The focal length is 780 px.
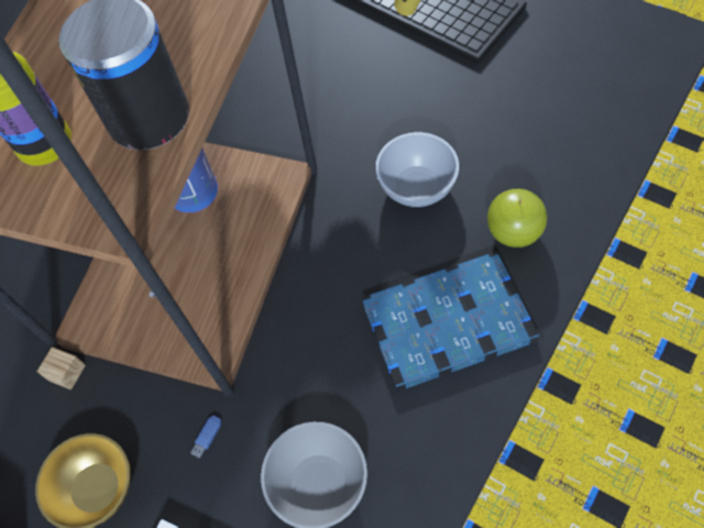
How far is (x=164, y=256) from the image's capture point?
0.990 metres

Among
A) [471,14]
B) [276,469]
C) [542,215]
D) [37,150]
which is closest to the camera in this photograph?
[37,150]

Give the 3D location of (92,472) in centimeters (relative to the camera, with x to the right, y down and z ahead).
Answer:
(-29.1, 23.4, 87.9)

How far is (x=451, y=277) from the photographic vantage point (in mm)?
946

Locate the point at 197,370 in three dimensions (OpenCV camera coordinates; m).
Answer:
(-0.181, 0.124, 0.915)

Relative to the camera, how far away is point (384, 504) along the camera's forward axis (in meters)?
0.843

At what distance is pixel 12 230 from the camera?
64.6cm

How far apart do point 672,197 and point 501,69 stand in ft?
3.686

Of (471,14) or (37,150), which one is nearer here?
(37,150)

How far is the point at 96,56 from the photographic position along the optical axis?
58.0 cm

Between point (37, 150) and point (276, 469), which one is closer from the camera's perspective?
point (37, 150)

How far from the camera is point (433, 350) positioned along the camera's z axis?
90.5 cm

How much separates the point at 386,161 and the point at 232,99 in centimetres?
25.9

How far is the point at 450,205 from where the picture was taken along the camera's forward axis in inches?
39.76

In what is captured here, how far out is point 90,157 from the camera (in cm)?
67.5

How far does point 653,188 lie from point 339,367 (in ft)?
4.683

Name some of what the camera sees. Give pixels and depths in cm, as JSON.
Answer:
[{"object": "plug", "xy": [206, 436], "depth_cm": 88.3}, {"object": "bowl", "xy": [417, 168], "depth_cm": 103.4}]

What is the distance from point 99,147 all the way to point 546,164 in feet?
1.931
